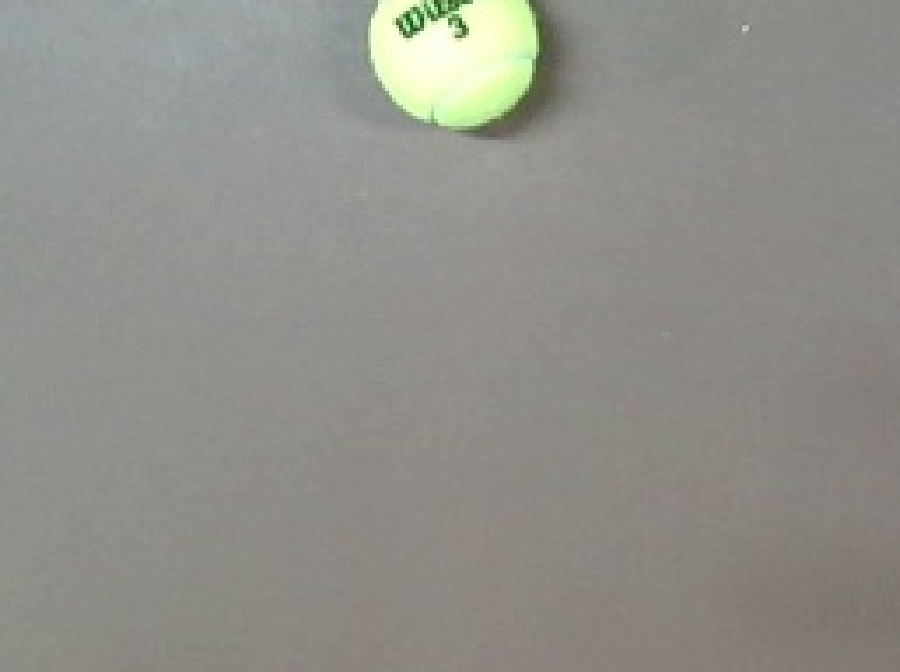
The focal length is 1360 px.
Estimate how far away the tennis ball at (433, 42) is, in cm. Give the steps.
True span ≈ 6.7 cm
Opposite edges: (372, 42), (537, 42)
Span in pixels = 537 − 372 = 165 px
Distance = focal length × true span / span in pixels = 1360 × 6.7 / 165 = 55.2 cm
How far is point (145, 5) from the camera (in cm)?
60.0
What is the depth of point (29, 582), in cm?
66.1
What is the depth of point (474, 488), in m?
0.641
